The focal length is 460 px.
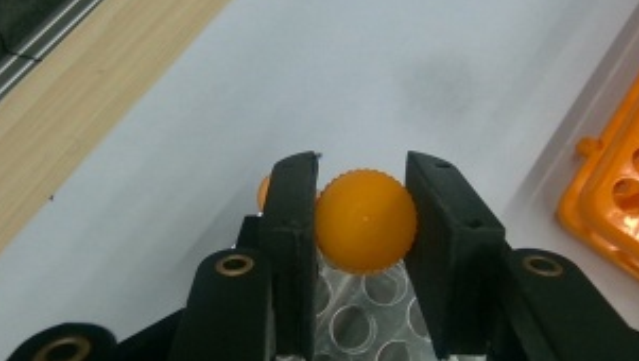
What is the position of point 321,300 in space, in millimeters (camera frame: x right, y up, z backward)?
(1, -51, -200)

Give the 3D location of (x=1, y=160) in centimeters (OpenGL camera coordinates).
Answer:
(-22.5, 1.4, -32.2)

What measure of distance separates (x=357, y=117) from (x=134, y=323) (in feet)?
0.605

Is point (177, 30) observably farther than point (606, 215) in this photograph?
Yes

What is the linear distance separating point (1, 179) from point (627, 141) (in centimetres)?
39.2

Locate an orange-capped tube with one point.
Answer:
(364, 221)

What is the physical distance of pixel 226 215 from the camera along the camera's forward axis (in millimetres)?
286

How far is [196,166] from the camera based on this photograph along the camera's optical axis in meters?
0.295

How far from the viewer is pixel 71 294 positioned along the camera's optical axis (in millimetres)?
275

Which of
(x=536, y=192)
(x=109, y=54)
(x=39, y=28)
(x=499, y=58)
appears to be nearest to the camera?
(x=536, y=192)

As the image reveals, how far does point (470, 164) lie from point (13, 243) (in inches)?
11.34

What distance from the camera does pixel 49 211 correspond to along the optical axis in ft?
0.948

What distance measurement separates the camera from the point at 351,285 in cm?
20.1

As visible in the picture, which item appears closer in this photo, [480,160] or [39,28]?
[480,160]

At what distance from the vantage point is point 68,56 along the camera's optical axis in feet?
1.130

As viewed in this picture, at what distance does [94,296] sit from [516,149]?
0.901 ft

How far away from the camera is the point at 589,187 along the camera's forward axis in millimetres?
238

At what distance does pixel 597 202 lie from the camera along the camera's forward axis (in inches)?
9.17
